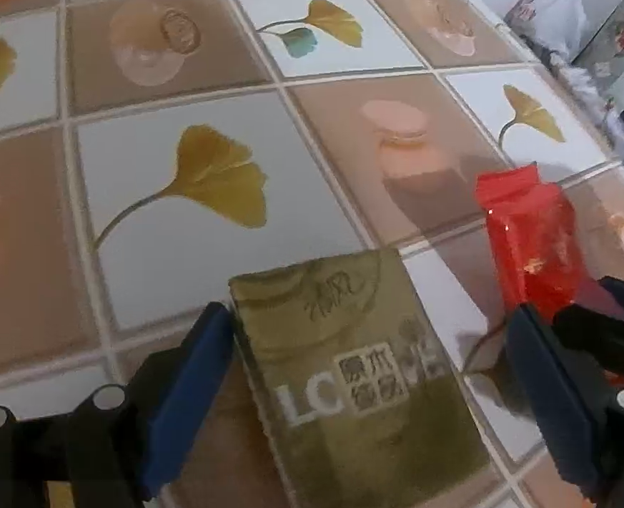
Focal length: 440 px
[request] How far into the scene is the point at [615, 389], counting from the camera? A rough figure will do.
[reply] Depth: 0.07 m.
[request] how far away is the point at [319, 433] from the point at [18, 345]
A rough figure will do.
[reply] Just about 0.10 m.
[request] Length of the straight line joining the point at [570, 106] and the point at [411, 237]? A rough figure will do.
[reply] Roughly 0.20 m in a straight line.
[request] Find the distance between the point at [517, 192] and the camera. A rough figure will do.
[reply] Around 0.15 m.
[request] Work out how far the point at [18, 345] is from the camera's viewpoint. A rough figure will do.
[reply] Looks like 0.12 m.
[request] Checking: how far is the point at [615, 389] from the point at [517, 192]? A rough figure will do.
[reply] Straight line: 0.10 m.
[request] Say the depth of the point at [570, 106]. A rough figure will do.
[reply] About 0.27 m from the camera.
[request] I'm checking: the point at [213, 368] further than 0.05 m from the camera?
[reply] Yes
